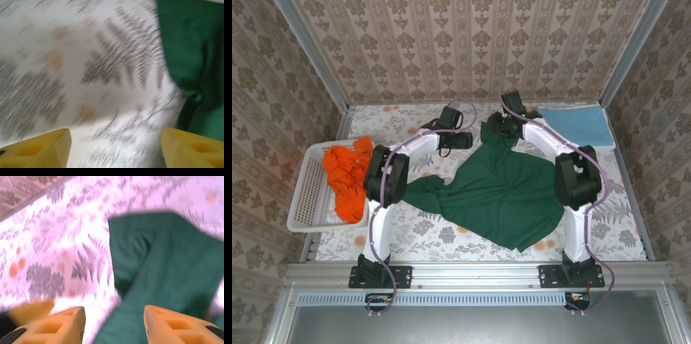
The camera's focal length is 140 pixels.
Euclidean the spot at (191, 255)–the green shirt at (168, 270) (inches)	1.3
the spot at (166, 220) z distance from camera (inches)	7.3
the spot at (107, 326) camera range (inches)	8.4
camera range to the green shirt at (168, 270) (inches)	7.1
